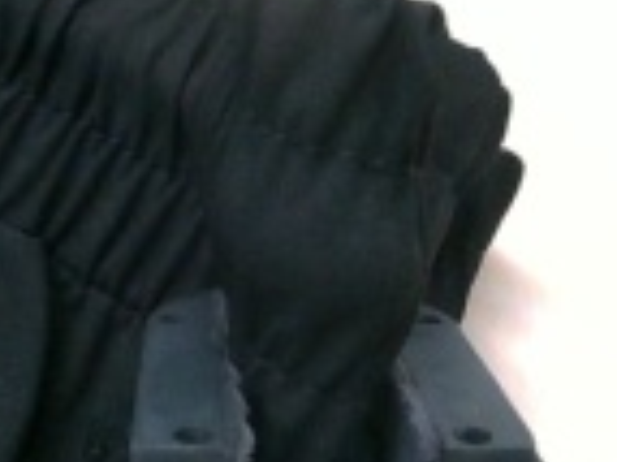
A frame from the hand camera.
Camera distance of the point at (62, 41)? I need it in inches. Roughly is fine. Just the number. Answer: 5
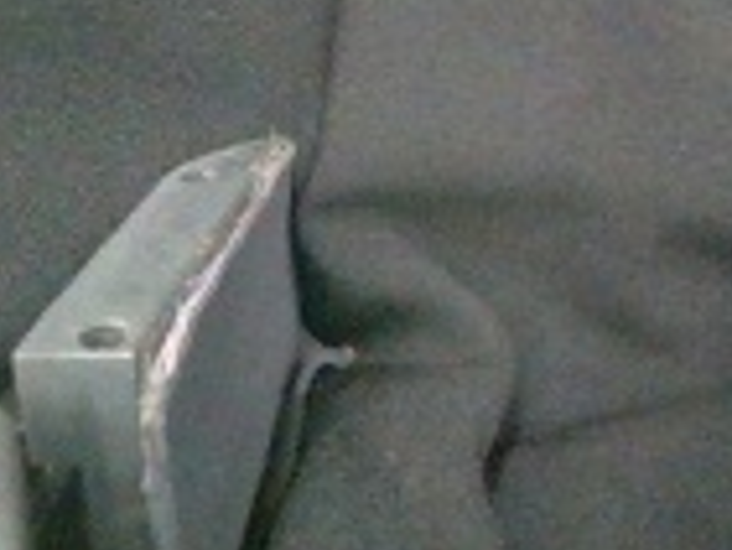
Camera distance of the point at (615, 324)? I need it in inches. Roughly is fine. Just the number. Answer: 4
